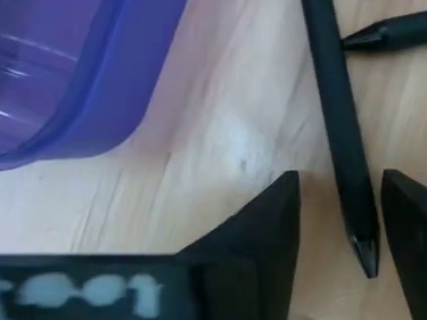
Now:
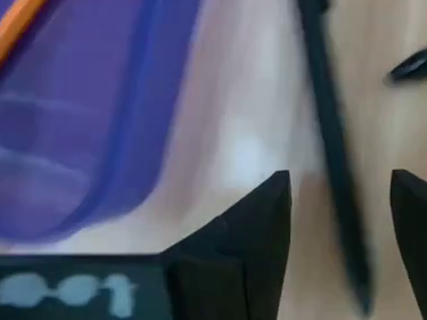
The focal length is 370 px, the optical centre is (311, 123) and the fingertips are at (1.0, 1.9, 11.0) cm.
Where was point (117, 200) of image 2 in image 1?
[89, 138]
